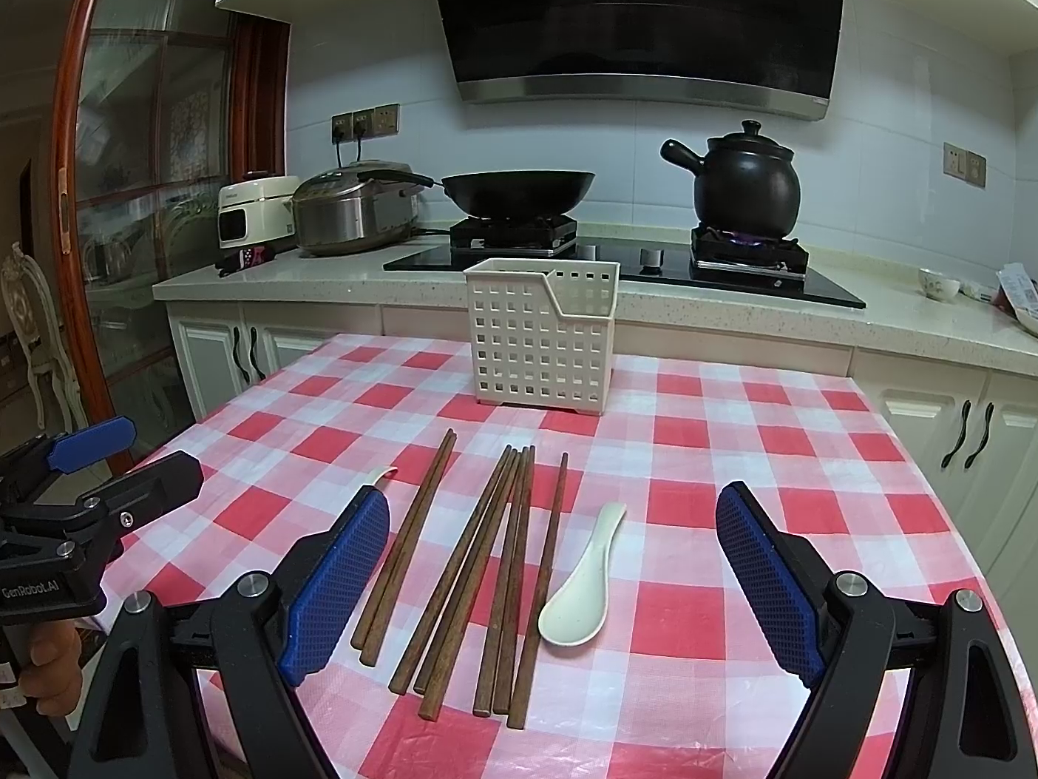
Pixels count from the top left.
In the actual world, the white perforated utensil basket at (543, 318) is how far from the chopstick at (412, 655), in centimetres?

31.8 cm.

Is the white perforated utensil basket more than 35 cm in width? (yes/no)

No.

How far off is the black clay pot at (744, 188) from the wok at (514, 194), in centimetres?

40.8 cm.

